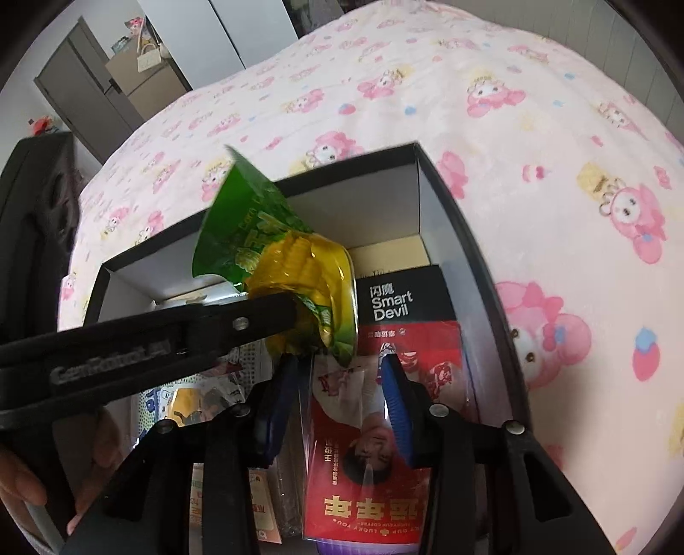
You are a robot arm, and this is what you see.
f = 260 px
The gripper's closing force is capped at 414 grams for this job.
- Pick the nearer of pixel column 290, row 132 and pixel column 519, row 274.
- Pixel column 519, row 274.
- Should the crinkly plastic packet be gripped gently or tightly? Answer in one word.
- Gently
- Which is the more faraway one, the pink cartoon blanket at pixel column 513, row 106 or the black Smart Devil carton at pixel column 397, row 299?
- The pink cartoon blanket.
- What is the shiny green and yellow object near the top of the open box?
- It is a small plastic snack-style packet with a picture of corn on it.
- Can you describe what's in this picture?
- A black gripper reaches into an open box of assorted packaged items, resting on bedding printed with cartoon characters.
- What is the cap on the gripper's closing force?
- 414 grams
